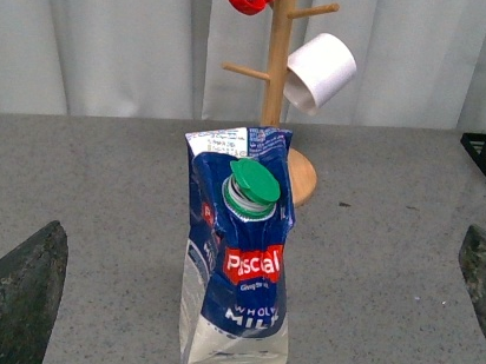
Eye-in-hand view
1. How far the fingers are from the milk seen at (241, 276) (centimeters)? A rough figure will do. Number only.
16
